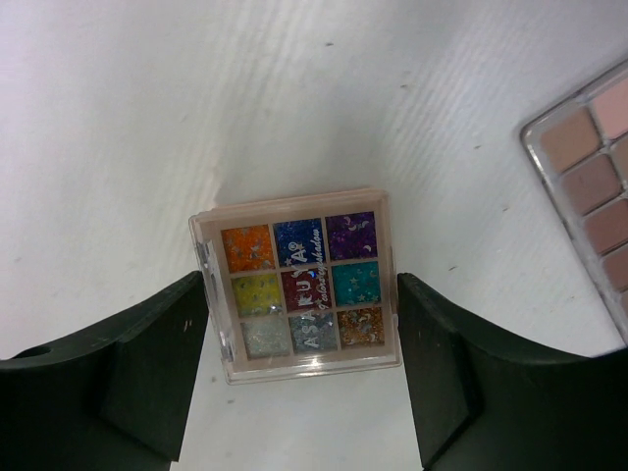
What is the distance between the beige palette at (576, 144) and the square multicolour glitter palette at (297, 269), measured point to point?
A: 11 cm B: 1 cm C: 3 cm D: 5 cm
A: 11 cm
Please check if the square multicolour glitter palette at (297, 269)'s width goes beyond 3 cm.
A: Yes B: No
A: Yes
